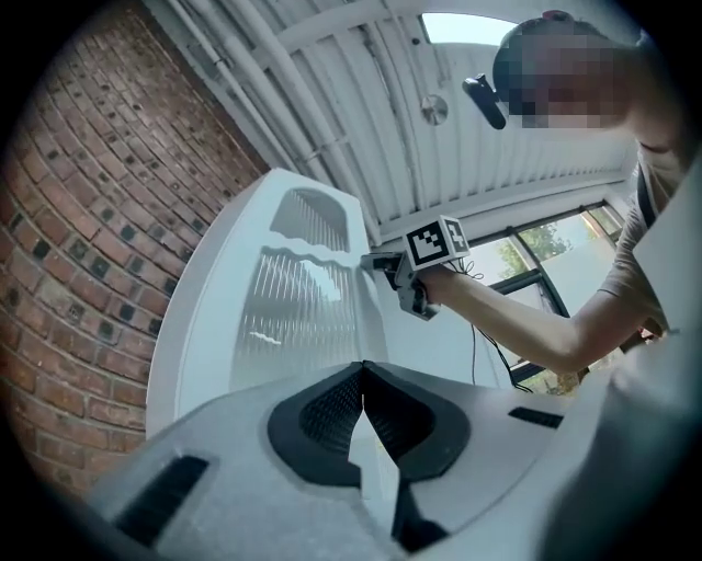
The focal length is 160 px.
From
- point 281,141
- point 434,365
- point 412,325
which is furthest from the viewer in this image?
point 412,325

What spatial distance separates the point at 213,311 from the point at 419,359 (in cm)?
129.5

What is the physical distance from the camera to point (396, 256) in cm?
28.1

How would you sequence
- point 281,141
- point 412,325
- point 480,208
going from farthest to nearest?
point 480,208
point 412,325
point 281,141

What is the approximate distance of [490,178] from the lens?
1385mm

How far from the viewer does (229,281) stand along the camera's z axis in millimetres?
223

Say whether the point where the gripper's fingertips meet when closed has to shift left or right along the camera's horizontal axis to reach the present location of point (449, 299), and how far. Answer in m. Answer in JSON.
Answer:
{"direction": "right", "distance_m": 0.142}

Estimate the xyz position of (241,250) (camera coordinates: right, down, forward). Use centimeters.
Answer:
(-20.6, -5.3, 25.9)

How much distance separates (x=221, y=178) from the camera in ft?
1.780

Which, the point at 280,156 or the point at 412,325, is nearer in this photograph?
the point at 280,156

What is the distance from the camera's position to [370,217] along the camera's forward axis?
1.350 meters

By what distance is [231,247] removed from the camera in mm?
241

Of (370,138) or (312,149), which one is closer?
(312,149)

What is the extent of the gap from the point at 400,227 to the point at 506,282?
1.272 metres

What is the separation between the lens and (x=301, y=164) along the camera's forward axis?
37.43 inches

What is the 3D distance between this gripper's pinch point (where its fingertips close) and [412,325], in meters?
1.305

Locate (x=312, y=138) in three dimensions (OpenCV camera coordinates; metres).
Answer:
(-0.283, -0.889, 0.836)

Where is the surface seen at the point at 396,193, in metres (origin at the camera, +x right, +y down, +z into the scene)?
(0.405, -0.893, 1.573)

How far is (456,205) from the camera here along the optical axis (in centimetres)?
158.7

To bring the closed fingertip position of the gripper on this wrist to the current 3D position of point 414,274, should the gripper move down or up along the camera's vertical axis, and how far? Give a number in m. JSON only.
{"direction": "up", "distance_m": 0.062}

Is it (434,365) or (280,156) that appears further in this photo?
(434,365)

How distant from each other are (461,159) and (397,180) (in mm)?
687

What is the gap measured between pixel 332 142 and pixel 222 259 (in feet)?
3.351

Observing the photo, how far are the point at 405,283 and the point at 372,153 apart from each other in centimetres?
146.7

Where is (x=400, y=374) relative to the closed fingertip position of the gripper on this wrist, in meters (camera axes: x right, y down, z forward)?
(0.018, 0.003, -0.020)

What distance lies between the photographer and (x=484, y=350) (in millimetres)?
1003

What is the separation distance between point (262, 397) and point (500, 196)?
93.93 inches
